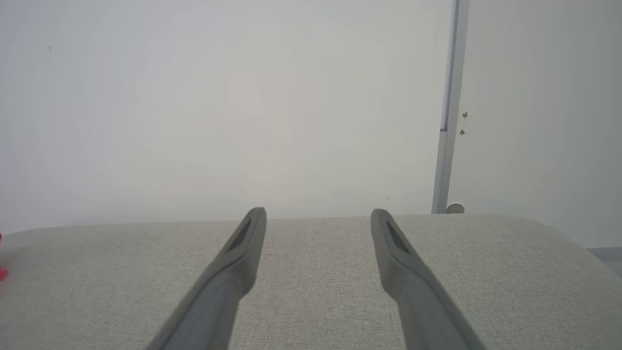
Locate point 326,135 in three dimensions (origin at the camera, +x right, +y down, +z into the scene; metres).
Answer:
(0.033, -0.080, 0.549)

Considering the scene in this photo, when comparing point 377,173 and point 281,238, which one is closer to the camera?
point 281,238

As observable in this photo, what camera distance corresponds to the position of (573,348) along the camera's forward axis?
0.218 meters

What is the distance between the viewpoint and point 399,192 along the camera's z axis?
590mm

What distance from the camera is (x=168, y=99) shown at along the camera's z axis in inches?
20.90

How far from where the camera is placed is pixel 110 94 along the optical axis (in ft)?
1.742

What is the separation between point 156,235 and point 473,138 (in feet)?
2.107

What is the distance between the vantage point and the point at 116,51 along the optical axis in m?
0.498

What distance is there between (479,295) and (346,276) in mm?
142

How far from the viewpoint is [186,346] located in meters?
0.060

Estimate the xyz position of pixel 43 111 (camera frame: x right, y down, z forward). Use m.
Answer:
(-0.574, -0.136, 0.550)

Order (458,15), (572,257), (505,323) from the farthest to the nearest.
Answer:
(458,15), (572,257), (505,323)

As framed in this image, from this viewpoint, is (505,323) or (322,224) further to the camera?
(322,224)

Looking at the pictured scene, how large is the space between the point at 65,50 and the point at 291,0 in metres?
0.454

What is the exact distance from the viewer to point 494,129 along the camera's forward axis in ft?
1.807

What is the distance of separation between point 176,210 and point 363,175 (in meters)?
0.441

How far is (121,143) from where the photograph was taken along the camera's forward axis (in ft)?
1.878

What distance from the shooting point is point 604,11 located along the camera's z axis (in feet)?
1.490

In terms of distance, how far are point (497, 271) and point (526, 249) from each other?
0.076m

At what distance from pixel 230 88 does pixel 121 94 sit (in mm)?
226

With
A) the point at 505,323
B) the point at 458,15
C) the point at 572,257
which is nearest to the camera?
the point at 505,323

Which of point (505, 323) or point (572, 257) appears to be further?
point (572, 257)

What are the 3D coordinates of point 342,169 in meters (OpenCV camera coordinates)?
(0.068, -0.010, 0.575)
